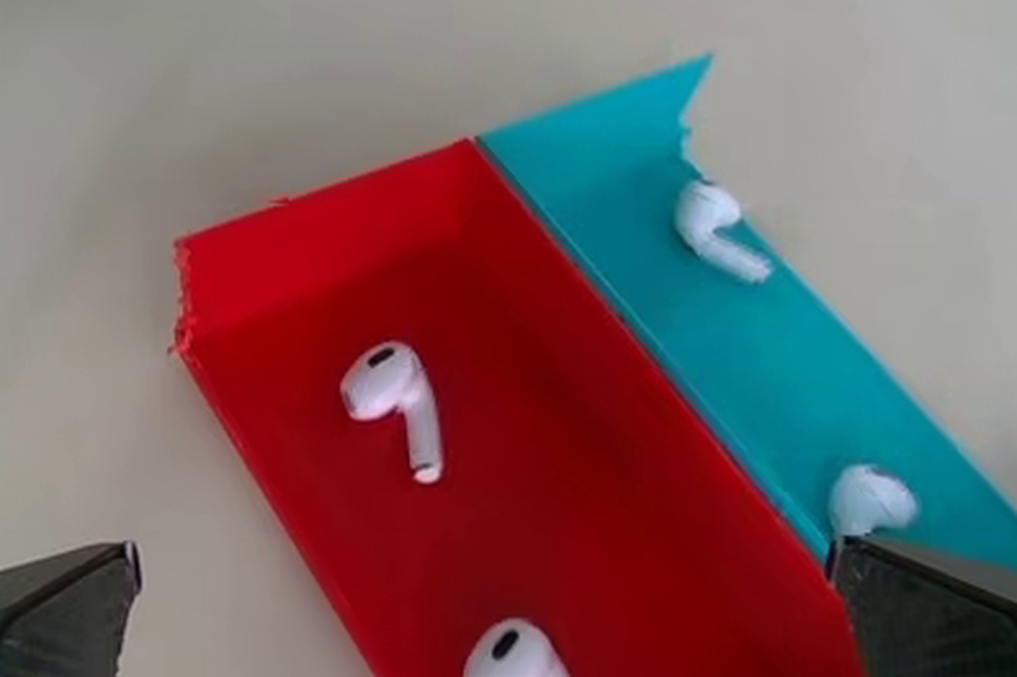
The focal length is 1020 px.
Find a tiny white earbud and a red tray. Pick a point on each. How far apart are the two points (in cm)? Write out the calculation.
Tiny white earbud: pixel (706, 209), depth ≈ 29.0 cm
Red tray: pixel (588, 510), depth ≈ 24.6 cm
Offset across the image ≈ 9.4 cm
Depth offset = 29.0 - 24.6 = 4.4 cm
Straight-line distance = √(offset across the image² + depth offset²) = √(9.4² + 4.4²) = 10.4 cm
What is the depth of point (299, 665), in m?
0.211
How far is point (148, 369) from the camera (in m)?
0.244
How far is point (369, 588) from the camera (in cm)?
22.7
